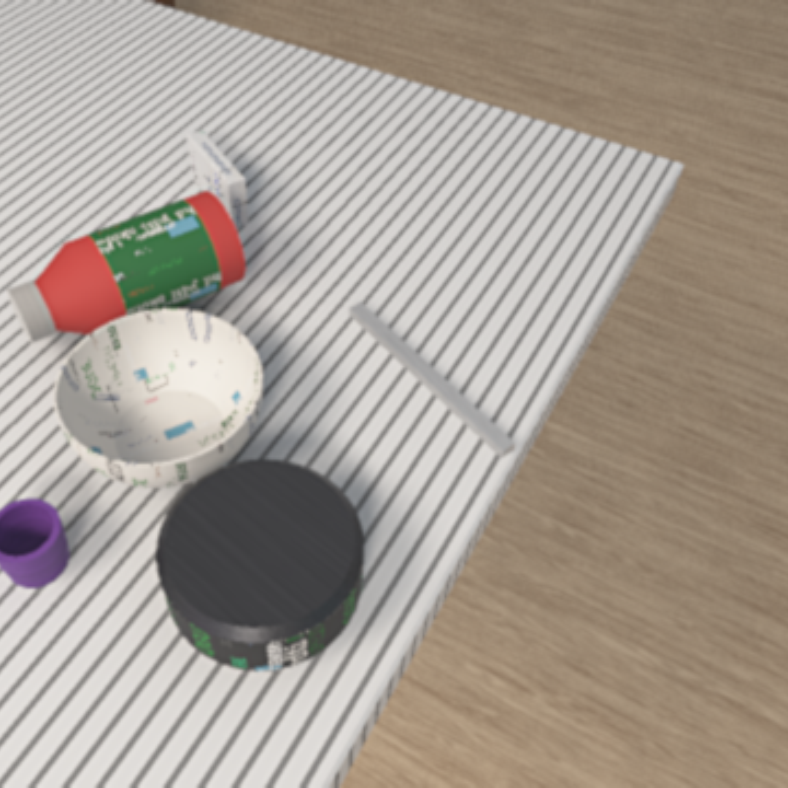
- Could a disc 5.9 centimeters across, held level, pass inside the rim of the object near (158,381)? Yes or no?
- yes
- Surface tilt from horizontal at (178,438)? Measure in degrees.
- roughly 0 deg
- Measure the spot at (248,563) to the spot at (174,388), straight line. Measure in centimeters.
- roughly 13.2 centimeters
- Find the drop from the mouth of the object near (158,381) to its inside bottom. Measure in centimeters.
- roughly 3.8 centimeters
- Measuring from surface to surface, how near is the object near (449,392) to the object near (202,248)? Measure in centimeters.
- roughly 6.0 centimeters
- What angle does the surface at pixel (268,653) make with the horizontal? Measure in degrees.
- roughly 90 deg
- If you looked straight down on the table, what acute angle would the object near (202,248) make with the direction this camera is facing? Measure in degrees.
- roughly 51 deg
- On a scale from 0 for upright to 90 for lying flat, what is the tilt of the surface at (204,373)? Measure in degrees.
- roughly 45 deg
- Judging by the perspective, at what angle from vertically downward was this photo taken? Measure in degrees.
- roughly 40 deg
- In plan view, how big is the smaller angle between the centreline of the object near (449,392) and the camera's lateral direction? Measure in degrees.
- roughly 51 deg
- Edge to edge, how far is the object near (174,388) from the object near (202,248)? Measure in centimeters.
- roughly 1.7 centimeters
